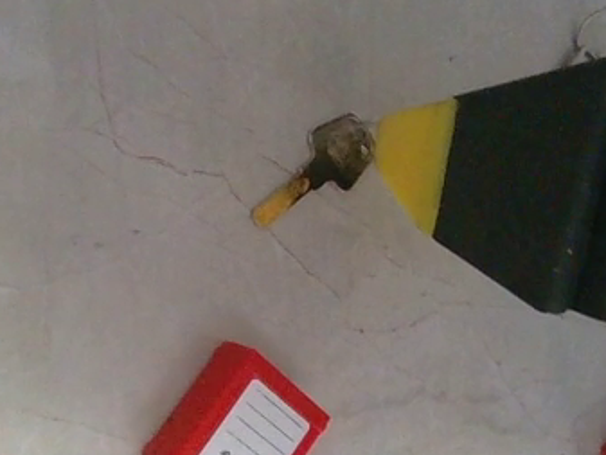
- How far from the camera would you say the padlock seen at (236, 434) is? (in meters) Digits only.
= 0.202
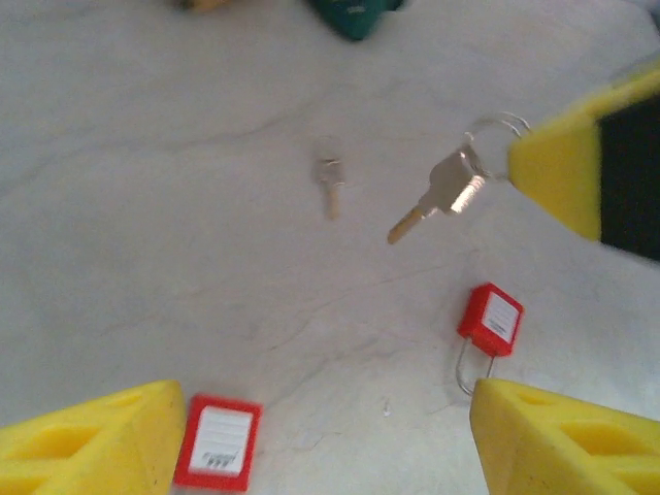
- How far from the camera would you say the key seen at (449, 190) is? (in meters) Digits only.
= 0.152
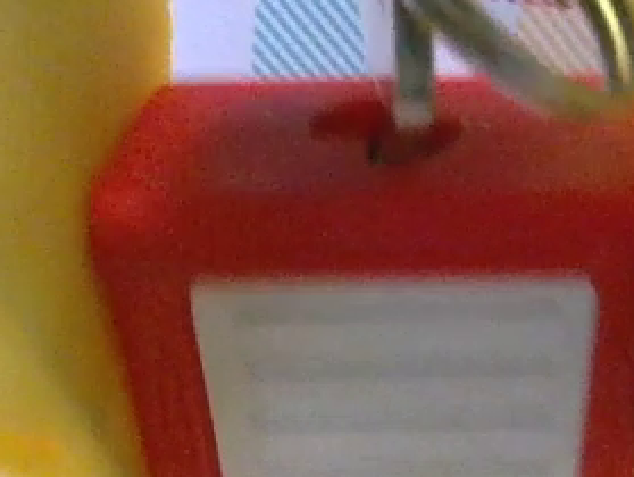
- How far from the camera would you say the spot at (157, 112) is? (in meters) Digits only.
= 0.071
